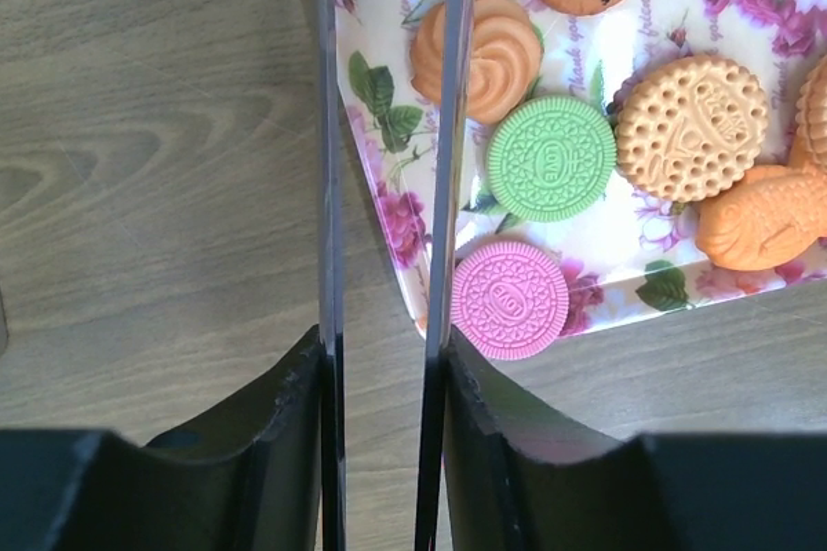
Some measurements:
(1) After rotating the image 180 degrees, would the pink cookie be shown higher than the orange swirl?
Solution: Yes
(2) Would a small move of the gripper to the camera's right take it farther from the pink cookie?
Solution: No
